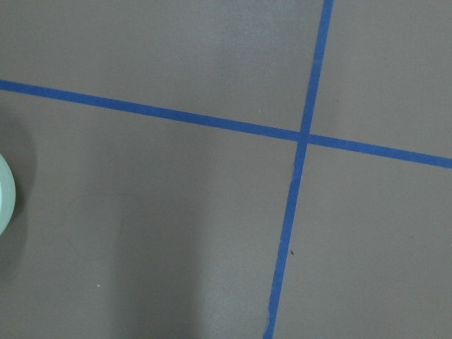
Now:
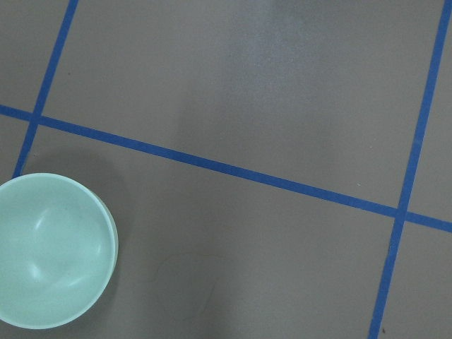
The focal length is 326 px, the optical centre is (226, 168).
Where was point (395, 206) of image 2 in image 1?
[298, 130]
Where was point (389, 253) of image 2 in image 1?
[294, 177]
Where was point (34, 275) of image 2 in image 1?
out of view
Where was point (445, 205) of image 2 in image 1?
[347, 125]
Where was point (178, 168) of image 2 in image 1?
[76, 109]
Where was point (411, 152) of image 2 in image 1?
[311, 74]
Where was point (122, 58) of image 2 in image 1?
out of view
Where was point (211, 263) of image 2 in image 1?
[118, 201]
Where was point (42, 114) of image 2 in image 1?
out of view
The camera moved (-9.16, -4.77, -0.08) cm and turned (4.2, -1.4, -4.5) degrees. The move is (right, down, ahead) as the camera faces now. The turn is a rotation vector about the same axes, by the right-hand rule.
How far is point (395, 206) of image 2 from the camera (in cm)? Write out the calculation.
Match in image 1: (298, 130)
Lens distortion: small
Without the rotation = (298, 130) rotated by (-4.2, 1.4, 4.5) degrees = (308, 160)
Parallax in x = 308 - 395 = -87 px
Pixels from centre = 308 - 226 = 82 px
Depth = (focal length * move right - pixels from centre * move ahead) / parallax = (326 * (-9.16) - 82 * (-0.08)) / (-87) = (-2986.16 - (-6.56)) / (-87) = -2979.6 / (-87) = 34.2 cm
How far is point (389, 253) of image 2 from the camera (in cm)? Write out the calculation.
Match in image 1: (294, 177)
Lens distortion: small
Without the rotation = (294, 177) rotated by (-4.2, 1.4, 4.5) degrees = (301, 207)
Parallax in x = 301 - 389 = -88 px
Pixels from centre = 301 - 226 = 75 px
Depth = (focal length * move right - pixels from centre * move ahead) / parallax = (326 * (-9.16) - 75 * (-0.08)) / (-88) = (-2986.16 - (-6)) / (-88) = -2980.16 / (-88) = 33.9 cm
